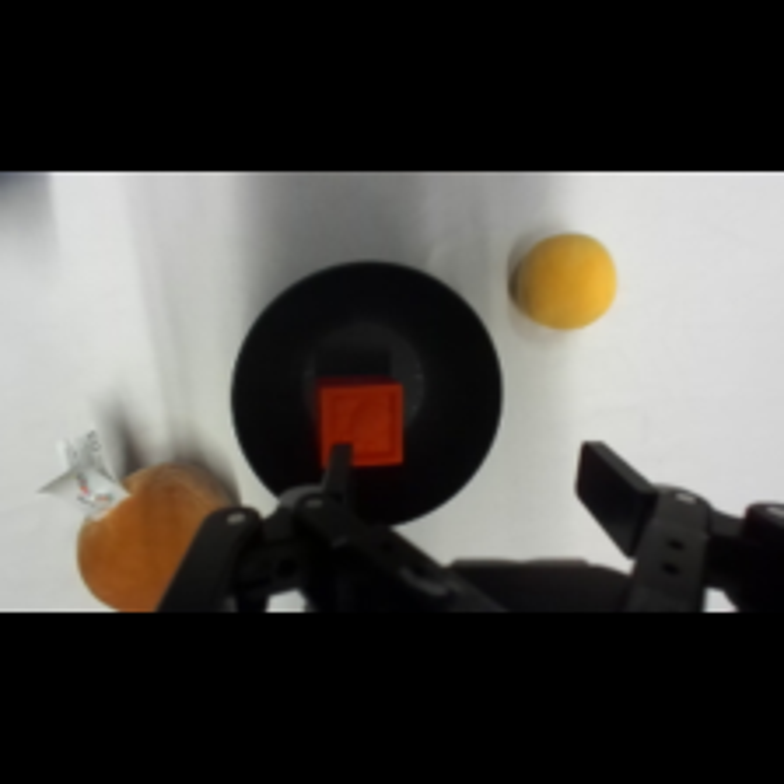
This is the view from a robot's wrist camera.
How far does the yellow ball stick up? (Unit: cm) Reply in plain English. The yellow ball stands 5.2 cm high.
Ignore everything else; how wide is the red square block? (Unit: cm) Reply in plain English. The width of the red square block is 5.1 cm.
